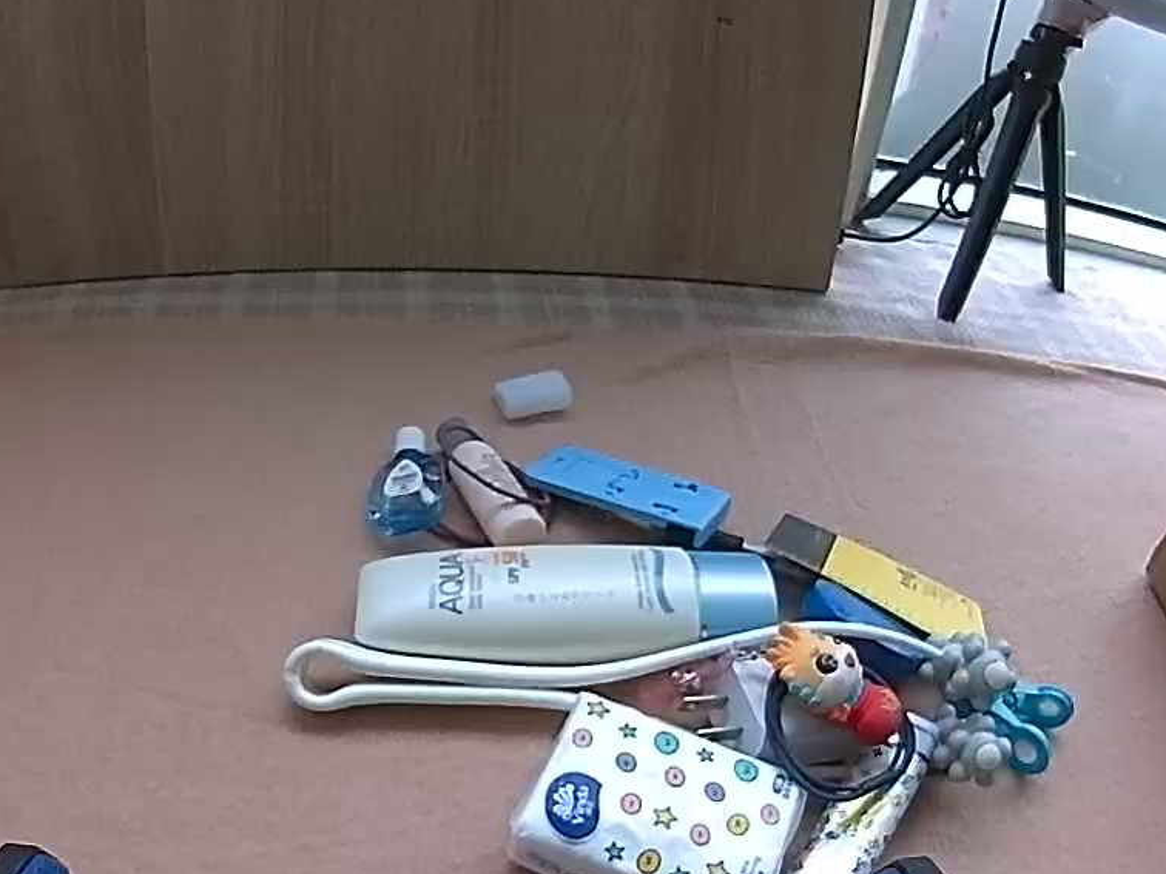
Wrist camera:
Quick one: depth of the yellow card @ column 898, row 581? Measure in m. ~0.344 m
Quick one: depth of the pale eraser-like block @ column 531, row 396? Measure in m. ~0.405 m
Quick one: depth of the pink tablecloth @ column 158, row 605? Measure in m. ~0.333 m
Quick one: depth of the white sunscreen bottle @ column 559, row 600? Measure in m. ~0.310 m
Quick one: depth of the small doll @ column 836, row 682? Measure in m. ~0.270 m
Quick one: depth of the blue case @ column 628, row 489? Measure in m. ~0.364 m
